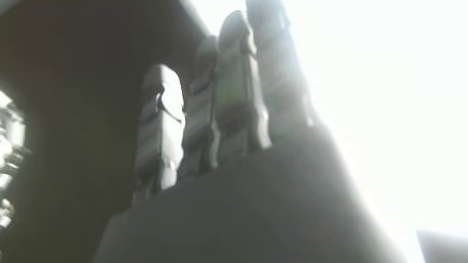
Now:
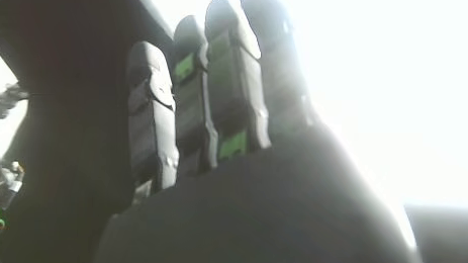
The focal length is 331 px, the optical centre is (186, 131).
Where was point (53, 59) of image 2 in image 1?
[84, 55]
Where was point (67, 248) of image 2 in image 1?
[91, 251]
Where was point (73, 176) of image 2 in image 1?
[100, 178]
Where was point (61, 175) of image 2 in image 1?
[88, 176]
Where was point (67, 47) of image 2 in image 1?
[98, 42]
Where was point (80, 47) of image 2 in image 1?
[112, 43]
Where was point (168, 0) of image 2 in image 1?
out of view
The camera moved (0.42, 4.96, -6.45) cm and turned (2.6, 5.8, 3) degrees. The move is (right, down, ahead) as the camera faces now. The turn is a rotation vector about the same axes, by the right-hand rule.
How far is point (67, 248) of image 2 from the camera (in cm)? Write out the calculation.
Same point in image 1: (91, 251)
Lens distortion: small
Corrected for the turn = (91, 251) rotated by (-2.6, -5.8, -3) degrees = (59, 279)
Disparity in y = 279 - 248 = 31 px
Pixels from centre = 279 - 131 = 148 px
Depth = (focal length * move down - pixels from centre * move ahead) / disparity = (331 * 4.96 - 148 * (-6.45)) / 31 = (1641.76 - (-954.6)) / 31 = 2596.36 / 31 = 83.8 cm
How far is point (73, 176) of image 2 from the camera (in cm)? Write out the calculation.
Same point in image 1: (100, 178)
Lens distortion: small
Corrected for the turn = (100, 178) rotated by (-2.6, -5.8, -3) degrees = (65, 201)
Disparity in y = 201 - 176 = 25 px
Pixels from centre = 201 - 131 = 70 px
Depth = (focal length * move down - pixels from centre * move ahead) / disparity = (331 * 4.96 - 70 * (-6.45)) / 25 = (1641.76 - (-451.5)) / 25 = 2093.26 / 25 = 83.7 cm
